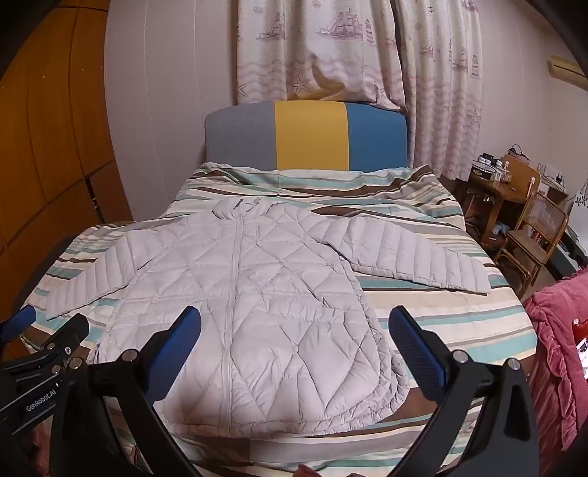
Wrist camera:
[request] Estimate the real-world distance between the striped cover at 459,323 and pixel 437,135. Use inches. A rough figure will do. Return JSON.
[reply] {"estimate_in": 51}
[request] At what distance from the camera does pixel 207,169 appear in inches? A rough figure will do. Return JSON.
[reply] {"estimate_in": 43}
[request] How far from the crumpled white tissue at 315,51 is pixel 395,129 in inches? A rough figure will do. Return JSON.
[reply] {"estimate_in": null}
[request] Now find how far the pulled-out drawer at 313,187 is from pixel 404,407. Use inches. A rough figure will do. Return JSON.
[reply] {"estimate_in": null}
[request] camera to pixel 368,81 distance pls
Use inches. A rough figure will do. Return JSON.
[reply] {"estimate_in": 39}
